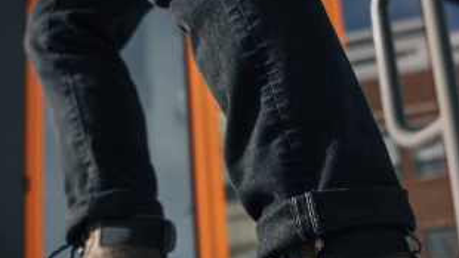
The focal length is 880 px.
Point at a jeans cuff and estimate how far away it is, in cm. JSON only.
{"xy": [330, 215], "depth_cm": 75.6}
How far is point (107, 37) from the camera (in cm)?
125.9
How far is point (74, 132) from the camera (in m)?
1.177
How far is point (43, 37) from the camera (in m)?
1.237
